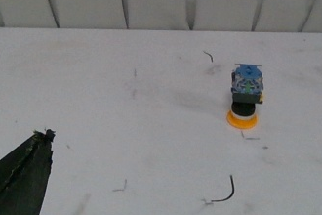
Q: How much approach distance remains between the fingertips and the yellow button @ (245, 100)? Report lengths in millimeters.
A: 294 mm forward.
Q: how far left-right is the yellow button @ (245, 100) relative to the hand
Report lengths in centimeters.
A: It comes to 8.1 cm right.
